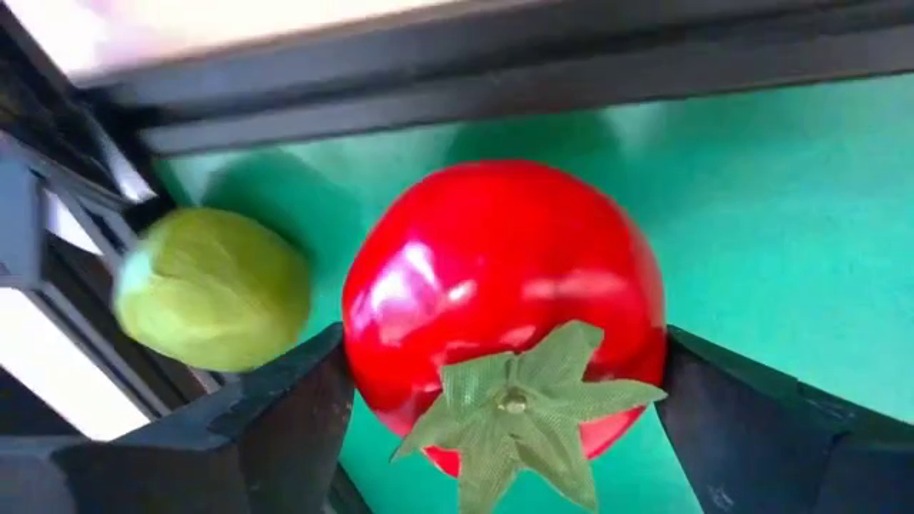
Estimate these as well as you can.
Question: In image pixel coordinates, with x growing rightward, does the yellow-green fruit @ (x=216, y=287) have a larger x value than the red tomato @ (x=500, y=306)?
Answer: no

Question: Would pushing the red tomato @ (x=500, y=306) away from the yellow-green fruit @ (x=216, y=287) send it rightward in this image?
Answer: yes

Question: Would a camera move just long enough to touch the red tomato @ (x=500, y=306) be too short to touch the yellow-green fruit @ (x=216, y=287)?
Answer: yes

